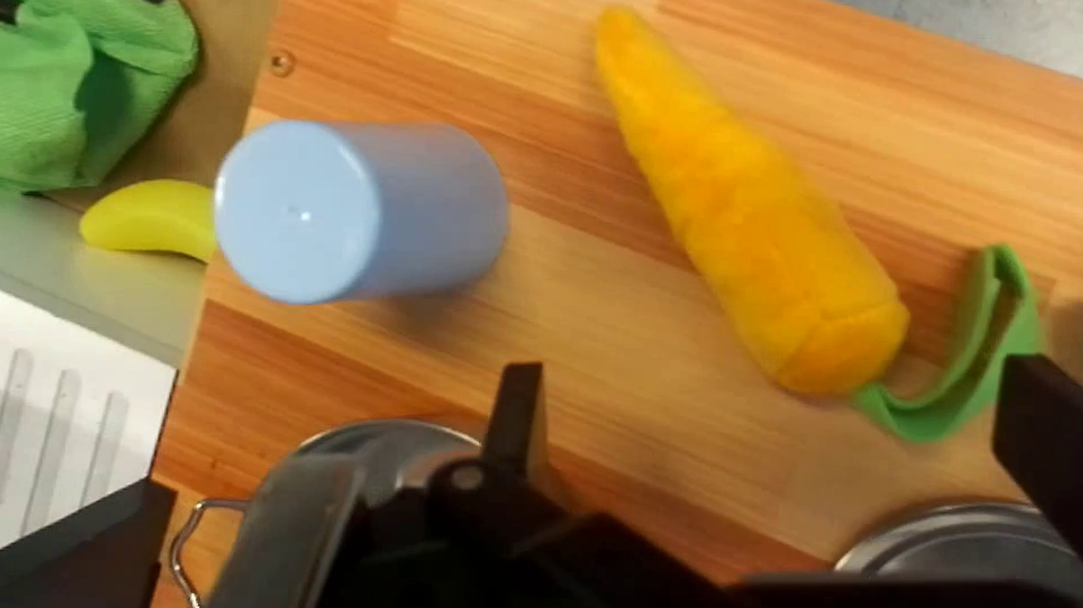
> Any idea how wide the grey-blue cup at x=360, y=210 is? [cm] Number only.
3.9
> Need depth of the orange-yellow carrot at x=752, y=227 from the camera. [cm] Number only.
19.3
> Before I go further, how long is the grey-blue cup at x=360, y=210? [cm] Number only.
7.8
